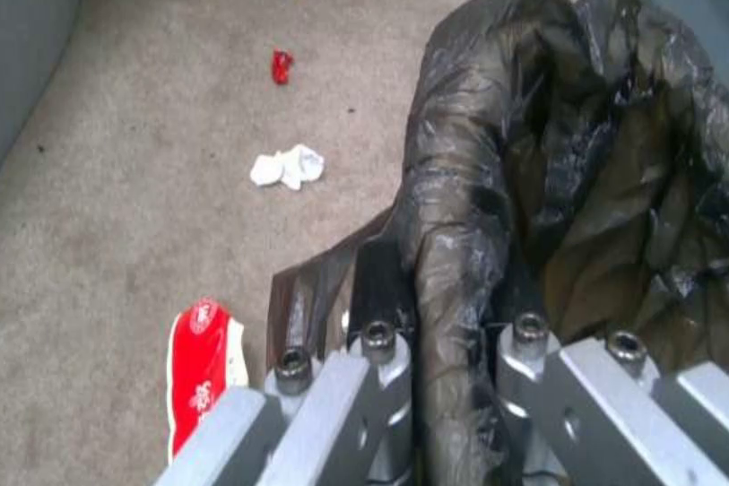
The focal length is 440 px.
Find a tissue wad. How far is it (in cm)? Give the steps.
Position in the image: (288, 166)
Edges: (251, 180), (323, 160)
Apparent size = √((323 - 251)² + (180 - 160)²) = 75 px
Actual size ≈ 11.7 cm
Distance from the camera = focal length · actual size / apparent size = 440 · 11.7 / 75 = 68.6 cm
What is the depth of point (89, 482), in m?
0.46
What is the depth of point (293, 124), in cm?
77.4
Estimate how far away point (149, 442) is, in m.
0.49
